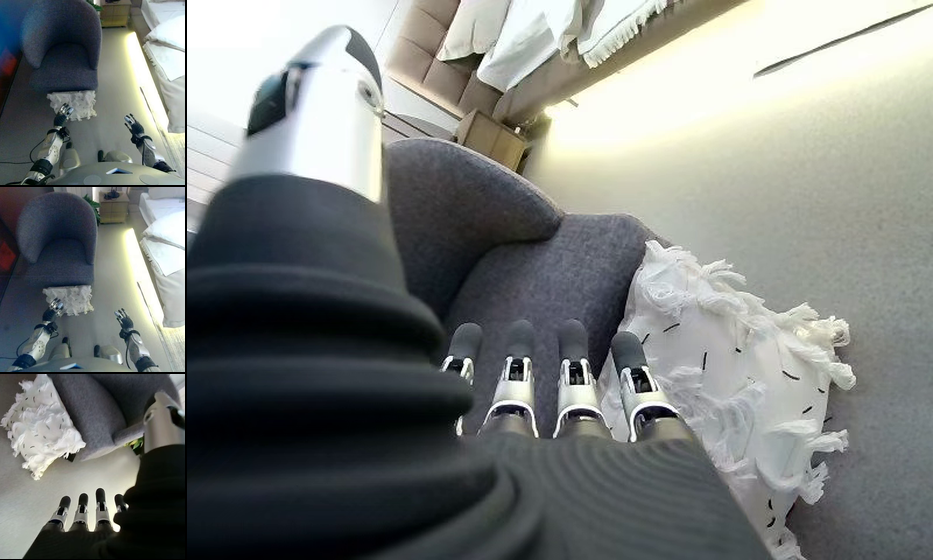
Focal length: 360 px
**Need the closer of the surface at (x=688, y=47) and the cushion @ (x=735, y=385) to the camera.
[A] the surface at (x=688, y=47)
[B] the cushion @ (x=735, y=385)**
B

**Distance of the surface at (x=670, y=209) from the lens?
[A] 1.0 m
[B] 1.5 m
[C] 3.2 m
[D] 2.2 m**
A

**Where along the depth axis is the surface at (x=534, y=49), counting from the camera?
[A] 0.8 m
[B] 1.6 m**
B

**Out of the surface at (x=405, y=120) and the surface at (x=894, y=385), which one is the farther away?
[A] the surface at (x=405, y=120)
[B] the surface at (x=894, y=385)**
A

**how far away is the surface at (x=487, y=101) from the camera in this shot
[A] 4.2 m
[B] 3.0 m
[C] 1.5 m
[D] 2.1 m**
D

**Measure the straight-line distance from the surface at (x=397, y=78) to the cushion @ (x=735, y=385).
[A] 2.1 m
[B] 3.3 m**
A

**Would you say the surface at (x=397, y=78) sits under 1 m away from the camera?
[A] No
[B] Yes**
A

**Determine the distance from the surface at (x=894, y=385) to the surface at (x=670, y=209).
[A] 0.3 m
[B] 1.0 m
[C] 0.6 m
[D] 0.2 m**
C

